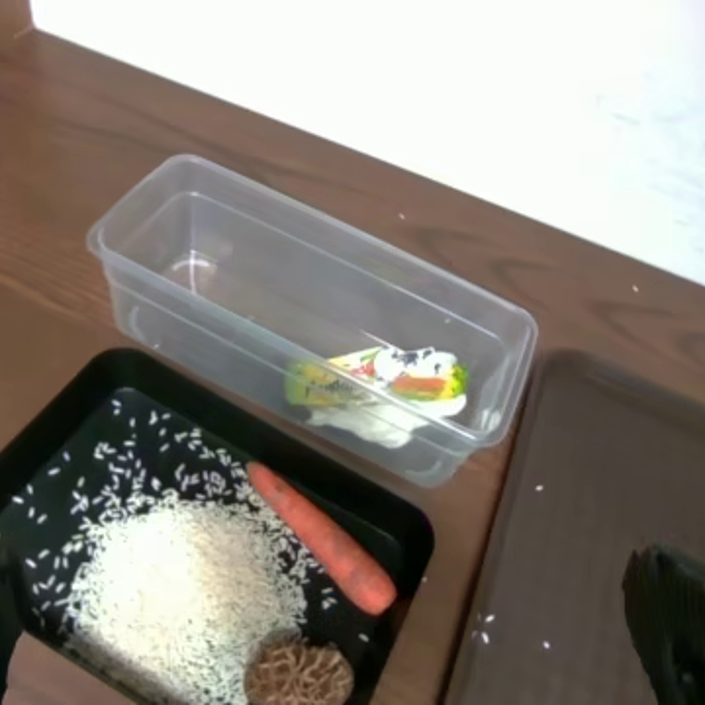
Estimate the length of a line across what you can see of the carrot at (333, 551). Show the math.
Real size: about 13.3 cm
Endpoints: (249, 467), (388, 606)
Size in pixels = sqrt((388 - 249)^2 + (606 - 467)^2) = 197 px
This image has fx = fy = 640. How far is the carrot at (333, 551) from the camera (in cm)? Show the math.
Depth = focal length * real size / size in pixels = 640 * 13.3 / 197 = 43.2 cm
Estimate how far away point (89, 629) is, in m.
0.382
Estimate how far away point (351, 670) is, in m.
0.374
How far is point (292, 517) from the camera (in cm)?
43.2
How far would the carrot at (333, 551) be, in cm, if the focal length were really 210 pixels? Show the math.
Depth = focal length * real size / size in pixels = 210 * 13.3 / 197 = 14.2 cm
